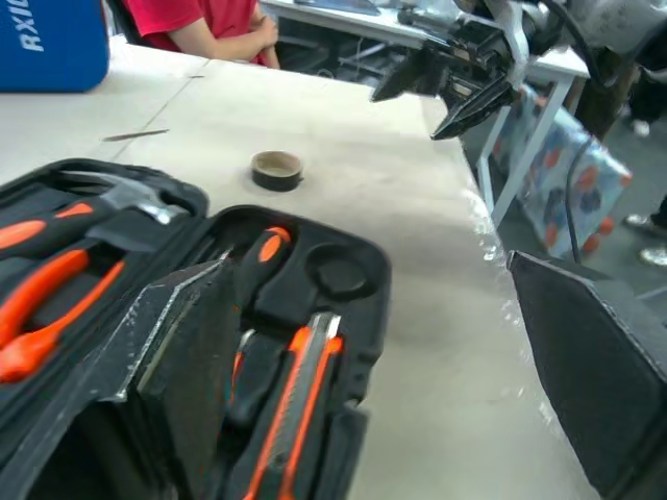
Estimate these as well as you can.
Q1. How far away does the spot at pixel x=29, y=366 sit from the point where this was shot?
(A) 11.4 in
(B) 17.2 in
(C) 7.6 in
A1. C

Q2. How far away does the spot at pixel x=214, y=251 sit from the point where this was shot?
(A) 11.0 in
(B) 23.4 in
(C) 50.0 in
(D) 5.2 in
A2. A

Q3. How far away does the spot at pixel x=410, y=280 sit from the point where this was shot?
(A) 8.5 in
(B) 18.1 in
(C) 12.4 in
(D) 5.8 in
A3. C

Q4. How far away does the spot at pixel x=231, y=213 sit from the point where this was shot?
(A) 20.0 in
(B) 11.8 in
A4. B

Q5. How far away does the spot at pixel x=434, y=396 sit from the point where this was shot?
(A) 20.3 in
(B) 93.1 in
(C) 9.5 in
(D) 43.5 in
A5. C

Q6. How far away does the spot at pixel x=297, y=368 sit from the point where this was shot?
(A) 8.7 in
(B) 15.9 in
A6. A

